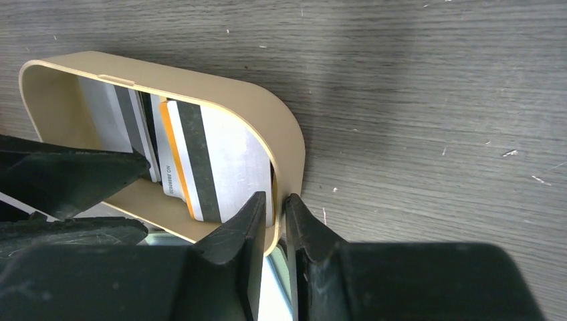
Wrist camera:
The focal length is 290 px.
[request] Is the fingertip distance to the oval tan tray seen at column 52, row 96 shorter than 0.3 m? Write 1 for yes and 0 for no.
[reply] 1
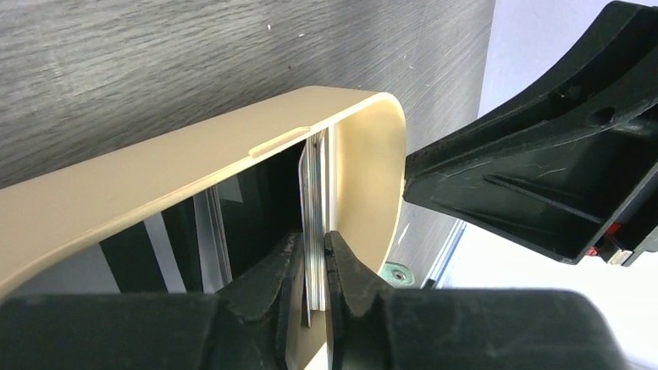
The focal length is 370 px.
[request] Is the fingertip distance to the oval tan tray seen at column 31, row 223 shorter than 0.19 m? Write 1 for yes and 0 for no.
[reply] 1
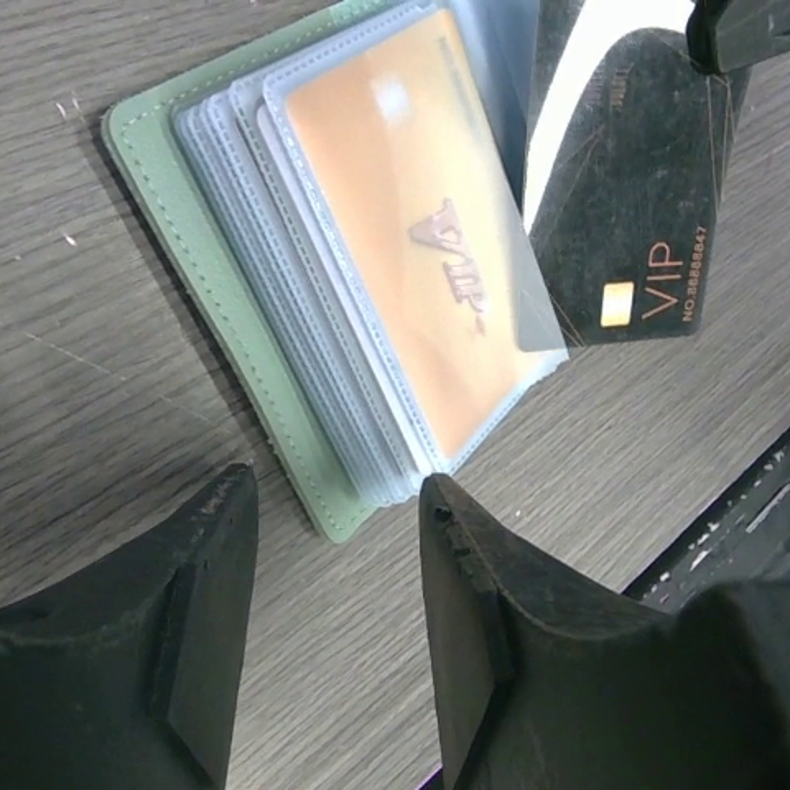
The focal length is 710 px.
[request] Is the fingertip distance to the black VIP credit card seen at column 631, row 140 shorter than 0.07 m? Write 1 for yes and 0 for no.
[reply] 0
